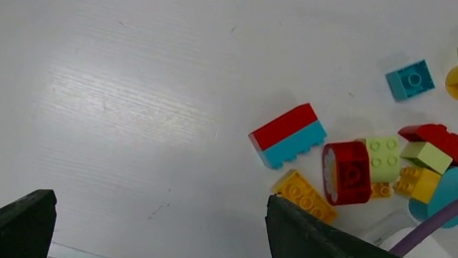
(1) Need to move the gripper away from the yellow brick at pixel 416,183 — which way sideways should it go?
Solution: left
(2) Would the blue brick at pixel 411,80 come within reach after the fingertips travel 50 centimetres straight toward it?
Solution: Yes
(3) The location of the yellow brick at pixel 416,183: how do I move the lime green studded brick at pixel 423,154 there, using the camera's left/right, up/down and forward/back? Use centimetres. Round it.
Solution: left by 1, down by 3, forward by 0
